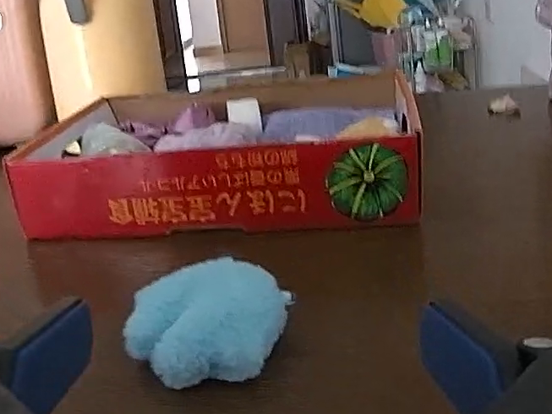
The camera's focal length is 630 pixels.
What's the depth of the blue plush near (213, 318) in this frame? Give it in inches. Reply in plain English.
The camera is separated from the blue plush near (213, 318) by 12.2 in.
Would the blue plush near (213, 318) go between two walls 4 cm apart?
No
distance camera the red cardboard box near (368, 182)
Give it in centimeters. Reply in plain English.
In camera coordinates, the red cardboard box near (368, 182) has a depth of 43.6 cm.
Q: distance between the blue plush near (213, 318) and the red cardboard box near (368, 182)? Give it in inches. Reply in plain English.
The Euclidean distance from the blue plush near (213, 318) to the red cardboard box near (368, 182) measures 6.8 in.
